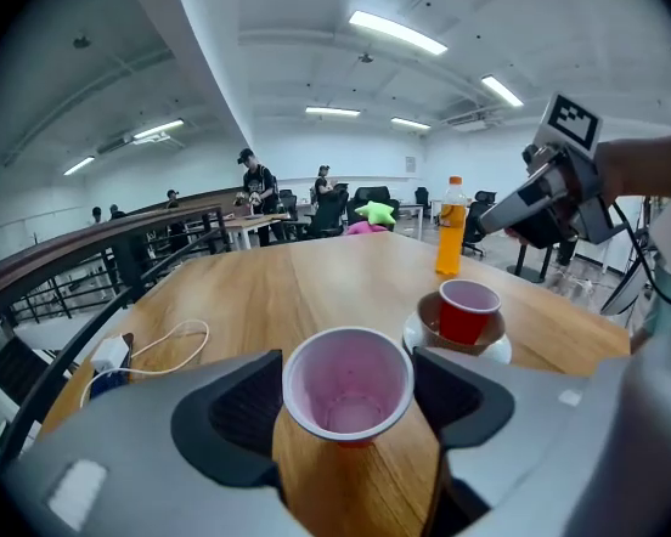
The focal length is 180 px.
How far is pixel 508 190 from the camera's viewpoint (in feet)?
10.984

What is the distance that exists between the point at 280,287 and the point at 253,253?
38.4 cm

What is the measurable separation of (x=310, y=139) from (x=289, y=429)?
6.217 metres

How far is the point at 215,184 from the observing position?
4584 millimetres

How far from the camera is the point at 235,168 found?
462.1cm

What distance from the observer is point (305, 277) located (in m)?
0.476

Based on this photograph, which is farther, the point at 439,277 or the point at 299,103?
the point at 299,103

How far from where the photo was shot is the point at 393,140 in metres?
5.452

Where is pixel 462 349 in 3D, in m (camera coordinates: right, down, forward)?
(0.137, 0.090, 0.164)

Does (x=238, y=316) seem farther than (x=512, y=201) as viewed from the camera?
Yes

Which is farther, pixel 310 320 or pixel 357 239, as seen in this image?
pixel 357 239

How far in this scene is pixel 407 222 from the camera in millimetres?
5417

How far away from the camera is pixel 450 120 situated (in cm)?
381.3

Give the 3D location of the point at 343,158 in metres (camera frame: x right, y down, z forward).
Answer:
(0.202, -3.529, 5.320)

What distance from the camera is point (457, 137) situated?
4.304 meters

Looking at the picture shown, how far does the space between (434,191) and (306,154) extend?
4.601 m

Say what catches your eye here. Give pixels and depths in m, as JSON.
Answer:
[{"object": "brown bowl", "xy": [428, 315], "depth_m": 0.252}]

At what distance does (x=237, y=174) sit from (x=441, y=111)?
20.771 ft
